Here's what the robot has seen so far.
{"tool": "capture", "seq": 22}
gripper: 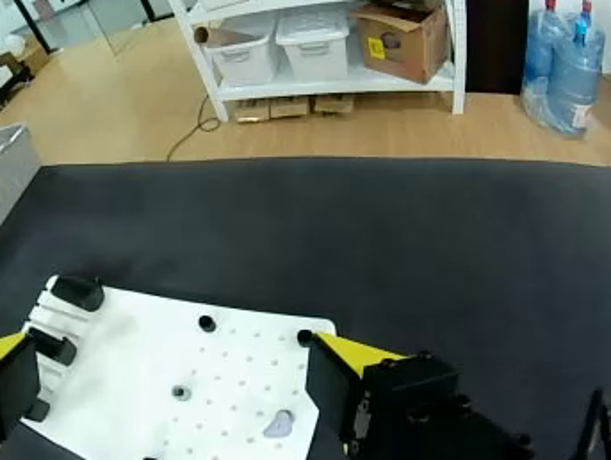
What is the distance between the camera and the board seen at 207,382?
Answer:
Somewhere near 0.26 metres.
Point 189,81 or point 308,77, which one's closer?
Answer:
point 308,77
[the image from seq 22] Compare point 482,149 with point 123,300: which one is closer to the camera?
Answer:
The closer one is point 123,300.
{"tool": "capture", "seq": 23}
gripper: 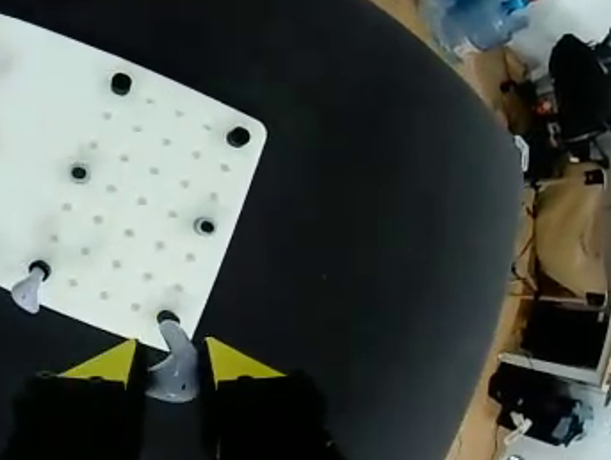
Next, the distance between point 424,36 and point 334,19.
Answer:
1.50 metres or so.
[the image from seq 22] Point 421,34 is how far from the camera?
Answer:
Estimated at 1.27 metres.
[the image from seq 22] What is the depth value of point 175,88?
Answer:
It's roughly 2.09 metres from the lens.
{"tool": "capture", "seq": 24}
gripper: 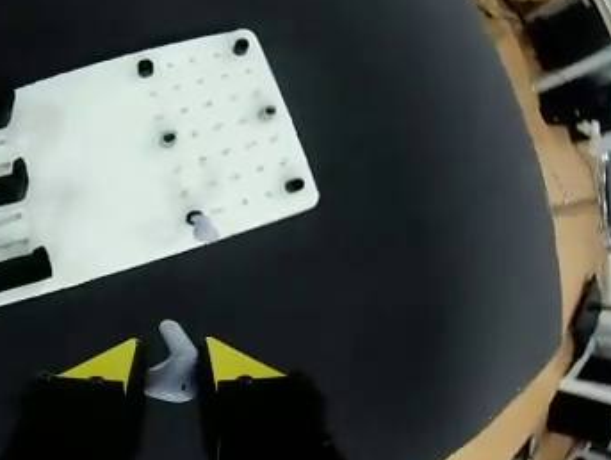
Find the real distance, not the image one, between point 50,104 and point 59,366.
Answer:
Straight line: 0.20 metres.
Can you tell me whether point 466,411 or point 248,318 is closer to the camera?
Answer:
That would be point 248,318.
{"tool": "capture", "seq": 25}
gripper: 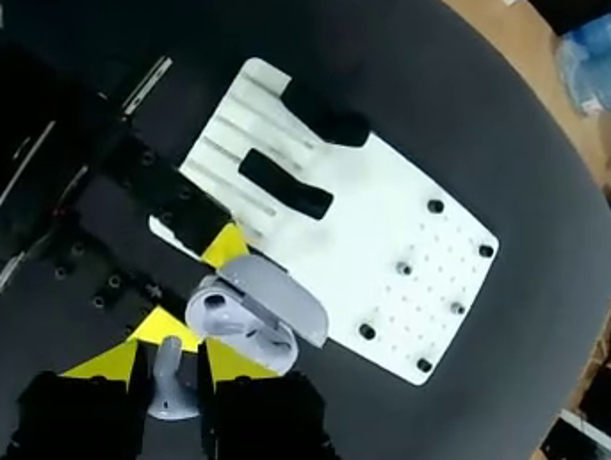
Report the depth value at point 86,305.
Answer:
I'd say 0.25 metres.
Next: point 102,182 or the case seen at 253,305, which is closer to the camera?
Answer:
The case seen at 253,305, by the look of it.
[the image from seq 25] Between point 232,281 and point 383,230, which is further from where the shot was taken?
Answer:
That would be point 383,230.
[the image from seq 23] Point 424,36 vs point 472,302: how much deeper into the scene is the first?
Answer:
I'd say 1.12 metres.
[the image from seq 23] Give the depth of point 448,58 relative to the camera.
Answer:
It's roughly 1.57 metres from the lens.
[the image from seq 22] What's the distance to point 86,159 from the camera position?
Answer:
Depth: 1.79 metres.
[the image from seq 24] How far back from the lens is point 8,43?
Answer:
0.21 metres or so.
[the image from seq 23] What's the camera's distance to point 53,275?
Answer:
Somewhere near 0.18 metres.
